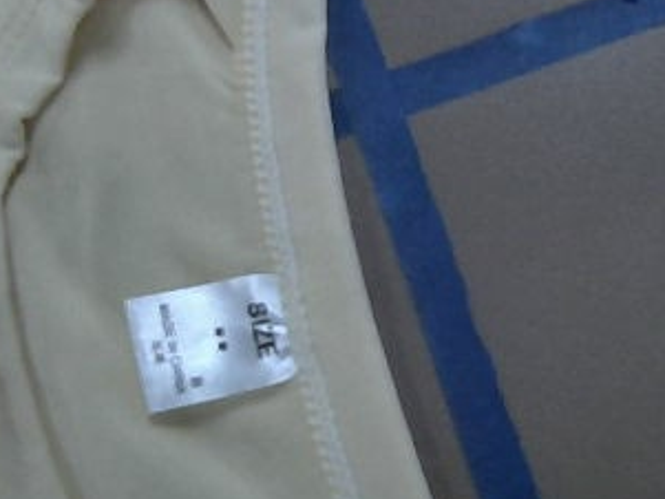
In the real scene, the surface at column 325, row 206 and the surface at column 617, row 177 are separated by 0.053 m, point to point.
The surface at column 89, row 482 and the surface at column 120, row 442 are 0.009 m apart.
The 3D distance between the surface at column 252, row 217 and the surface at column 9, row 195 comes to 0.048 m.
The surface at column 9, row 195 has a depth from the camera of 0.201 m.
